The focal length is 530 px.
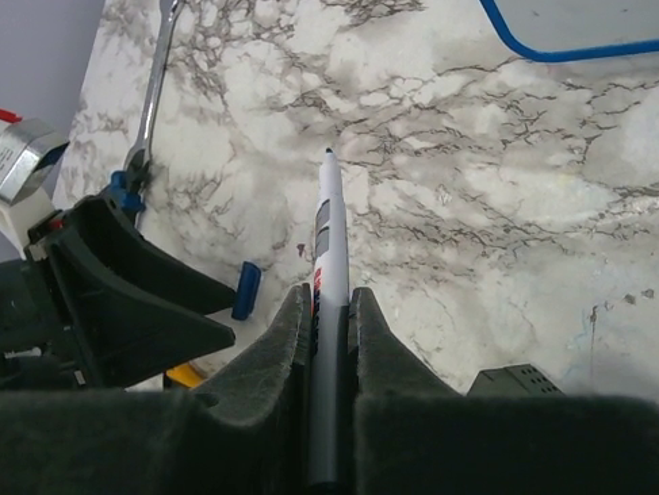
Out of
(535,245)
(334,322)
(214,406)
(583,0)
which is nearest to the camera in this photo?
(214,406)

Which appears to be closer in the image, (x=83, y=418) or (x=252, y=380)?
(x=83, y=418)

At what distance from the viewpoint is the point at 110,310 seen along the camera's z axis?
31.5cm

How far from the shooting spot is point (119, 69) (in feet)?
2.062

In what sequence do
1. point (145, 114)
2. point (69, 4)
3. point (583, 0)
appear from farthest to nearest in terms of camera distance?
point (69, 4), point (145, 114), point (583, 0)

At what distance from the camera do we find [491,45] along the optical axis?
270 millimetres

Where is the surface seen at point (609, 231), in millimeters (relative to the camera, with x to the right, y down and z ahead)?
(120, -7, 219)

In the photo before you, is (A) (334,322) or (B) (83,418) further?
(A) (334,322)

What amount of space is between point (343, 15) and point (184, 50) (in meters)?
0.222

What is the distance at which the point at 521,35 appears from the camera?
0.721 feet

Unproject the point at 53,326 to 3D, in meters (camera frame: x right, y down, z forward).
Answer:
(-0.158, 0.045, 0.314)

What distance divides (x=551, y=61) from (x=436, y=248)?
10.8 centimetres

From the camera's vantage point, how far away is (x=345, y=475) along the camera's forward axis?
0.296 feet

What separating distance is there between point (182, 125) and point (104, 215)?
16.1cm

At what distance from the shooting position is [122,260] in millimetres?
381

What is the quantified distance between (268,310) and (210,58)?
24.5cm

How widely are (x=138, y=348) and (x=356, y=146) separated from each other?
18.2cm

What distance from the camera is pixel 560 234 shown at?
0.767 feet

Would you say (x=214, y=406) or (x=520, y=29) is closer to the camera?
(x=214, y=406)

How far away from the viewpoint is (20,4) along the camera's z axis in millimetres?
673

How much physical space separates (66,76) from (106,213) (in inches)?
18.27

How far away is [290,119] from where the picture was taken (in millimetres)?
386

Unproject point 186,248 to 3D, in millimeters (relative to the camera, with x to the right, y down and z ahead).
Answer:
(-124, 0, 469)
